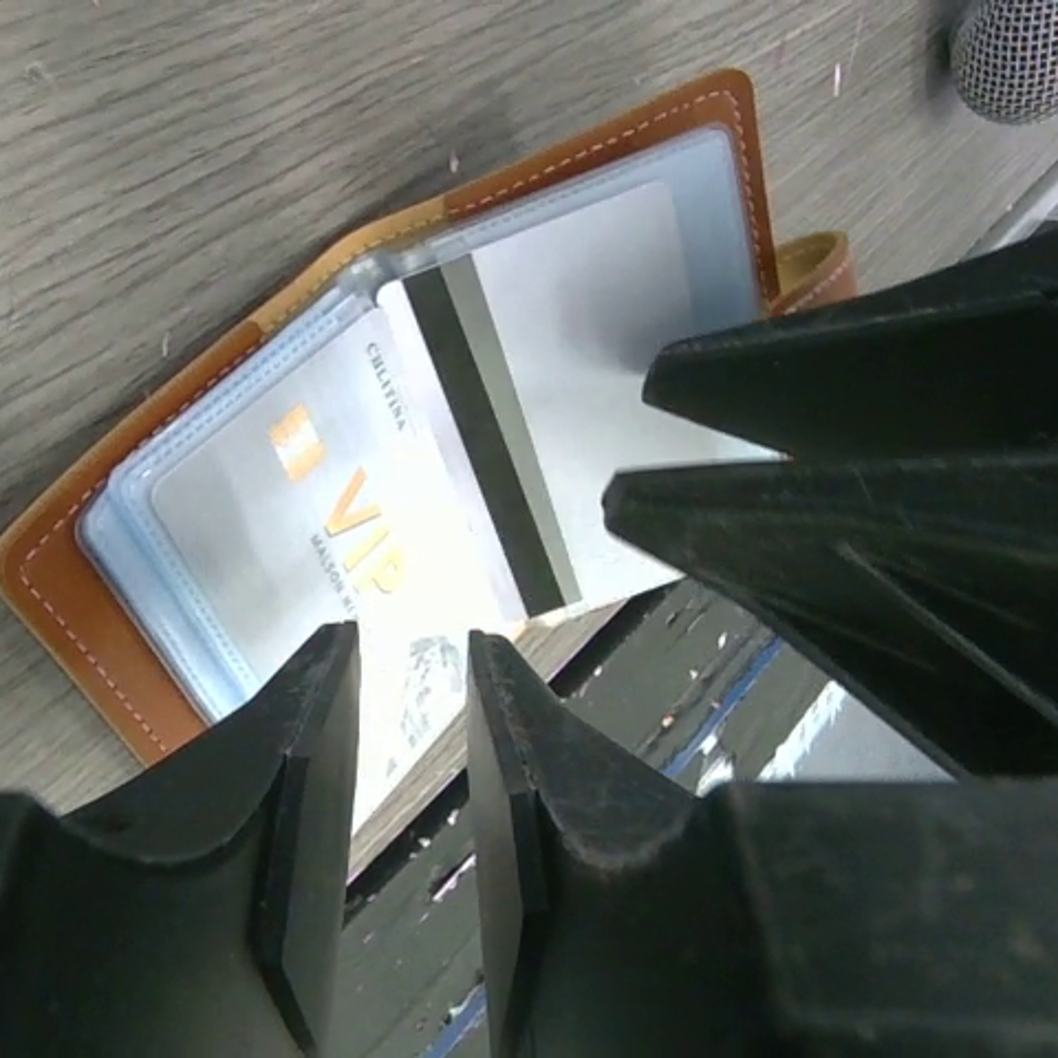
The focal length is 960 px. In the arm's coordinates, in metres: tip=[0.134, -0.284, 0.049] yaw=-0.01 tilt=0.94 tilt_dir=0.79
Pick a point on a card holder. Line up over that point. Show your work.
Card holder: at (45, 578)
Where the gripper would land: (300, 608)
Offset right in the picture ~ -0.044 m
Offset up in the picture ~ 0.016 m
Picture right, in the arm's axes = (cos(yaw), sin(yaw)) = (cos(-0.01), sin(-0.01)) = (1.000, -0.010)
Picture up, in the arm's axes = (-sin(yaw), cos(yaw)) = (0.010, 1.000)
Move = offset right * picture right + offset up * picture up = -0.044 * (1.000, -0.010) + 0.016 * (0.010, 1.000) = (-0.044, 0.016) m
New position = tip + move = (0.134, -0.284) + (-0.044, 0.016) = (0.090, -0.268) m
Distance to move = sqrt((-0.044)**2 + 0.016**2) = 0.047 m
Lined up to begin with (within 0.02 m)? 0.047 >= 0.02, so no
